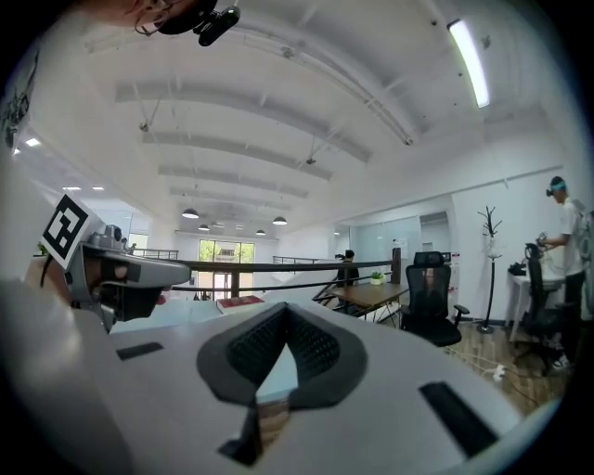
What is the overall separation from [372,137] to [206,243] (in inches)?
293.83

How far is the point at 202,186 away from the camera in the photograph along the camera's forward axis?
4.491 metres

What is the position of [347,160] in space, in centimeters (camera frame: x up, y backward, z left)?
(198.1, -331.6, -150.8)

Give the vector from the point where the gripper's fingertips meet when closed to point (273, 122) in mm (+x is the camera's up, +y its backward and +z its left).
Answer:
(2302, -2242, 336)

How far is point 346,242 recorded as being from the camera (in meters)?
5.490

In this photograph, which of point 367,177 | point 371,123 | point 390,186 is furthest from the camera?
point 367,177

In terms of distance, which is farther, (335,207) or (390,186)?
(335,207)

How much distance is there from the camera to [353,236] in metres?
5.332

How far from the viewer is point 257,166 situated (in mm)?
3844

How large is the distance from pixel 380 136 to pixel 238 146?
10.642 ft

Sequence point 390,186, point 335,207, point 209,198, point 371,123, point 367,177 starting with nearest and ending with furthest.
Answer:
point 371,123
point 390,186
point 367,177
point 335,207
point 209,198

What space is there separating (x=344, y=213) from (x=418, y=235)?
242.5 cm

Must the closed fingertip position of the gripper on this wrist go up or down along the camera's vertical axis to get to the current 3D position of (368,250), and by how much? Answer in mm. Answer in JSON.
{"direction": "down", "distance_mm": 524}

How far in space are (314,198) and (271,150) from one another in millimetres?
2518

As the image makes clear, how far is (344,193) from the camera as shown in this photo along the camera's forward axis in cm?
393.5

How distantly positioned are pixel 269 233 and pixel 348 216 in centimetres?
457.2

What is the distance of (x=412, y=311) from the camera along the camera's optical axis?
3.453ft

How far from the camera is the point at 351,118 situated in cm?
200.6

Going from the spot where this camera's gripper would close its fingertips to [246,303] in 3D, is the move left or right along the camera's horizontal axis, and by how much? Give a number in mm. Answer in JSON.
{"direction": "left", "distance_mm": 274}

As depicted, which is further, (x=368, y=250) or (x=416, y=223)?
(x=368, y=250)

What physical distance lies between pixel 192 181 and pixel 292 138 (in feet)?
12.024

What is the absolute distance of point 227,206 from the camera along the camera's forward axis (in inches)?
239.49

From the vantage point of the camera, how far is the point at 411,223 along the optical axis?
3585 millimetres

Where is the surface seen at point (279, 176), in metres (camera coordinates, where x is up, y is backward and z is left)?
(1.934, -4.395, 0.354)

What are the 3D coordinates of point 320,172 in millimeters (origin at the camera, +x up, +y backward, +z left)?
(1951, -4039, -920)

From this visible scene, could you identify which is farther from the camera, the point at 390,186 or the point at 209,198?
the point at 209,198

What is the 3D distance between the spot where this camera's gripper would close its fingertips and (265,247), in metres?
7.332
